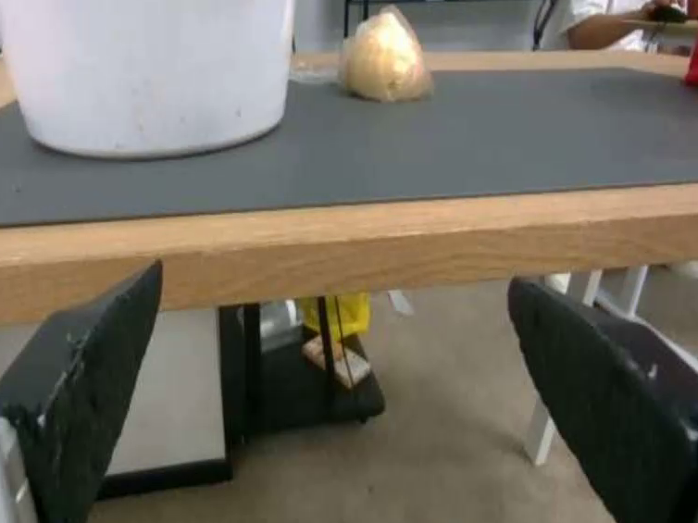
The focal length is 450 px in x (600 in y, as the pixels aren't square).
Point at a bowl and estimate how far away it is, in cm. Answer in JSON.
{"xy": [143, 48], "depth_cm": 25.8}
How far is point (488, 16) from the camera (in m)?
3.072
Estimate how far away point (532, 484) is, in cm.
113.1
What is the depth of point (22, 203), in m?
0.239
